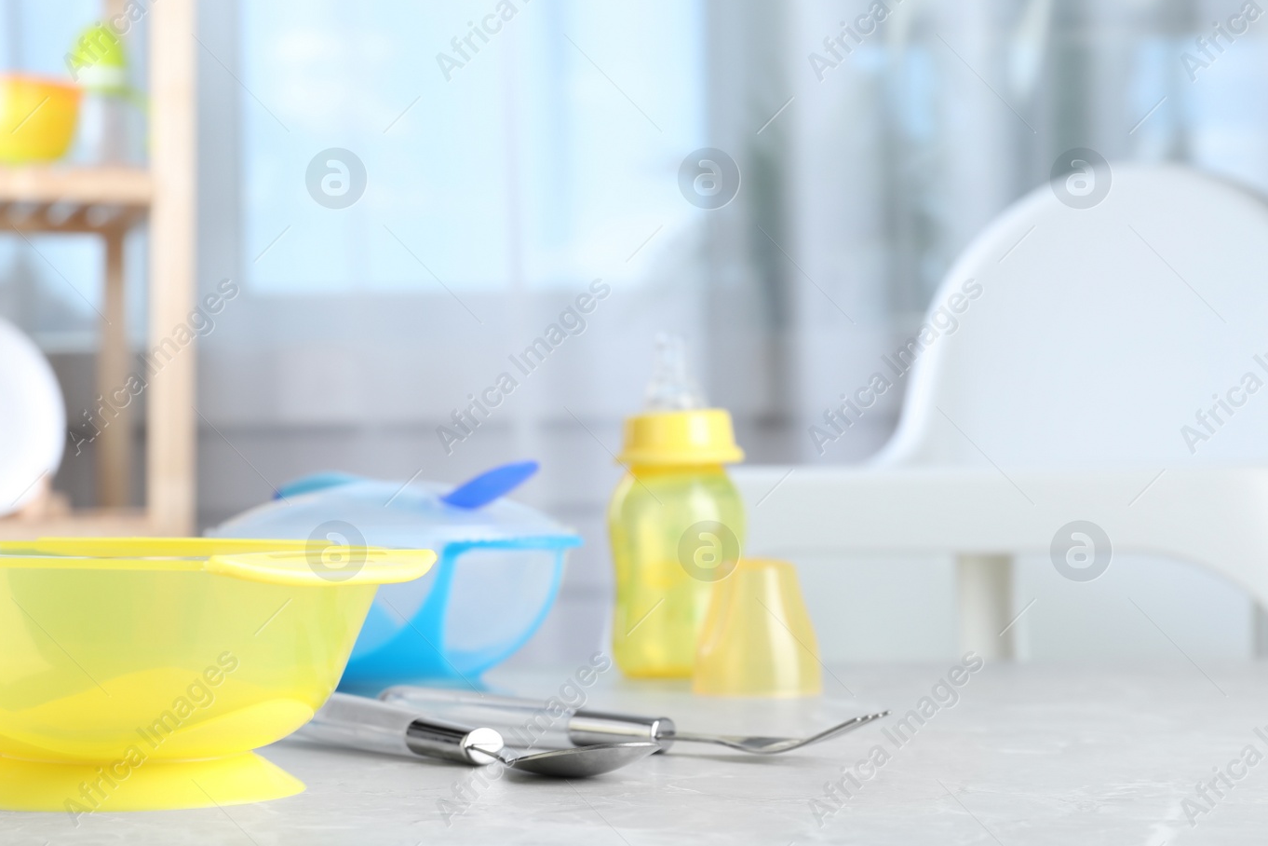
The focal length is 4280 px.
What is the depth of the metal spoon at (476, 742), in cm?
161.9
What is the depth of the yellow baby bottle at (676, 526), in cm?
186.7
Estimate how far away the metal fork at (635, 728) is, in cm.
163.6
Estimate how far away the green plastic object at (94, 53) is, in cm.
251.1
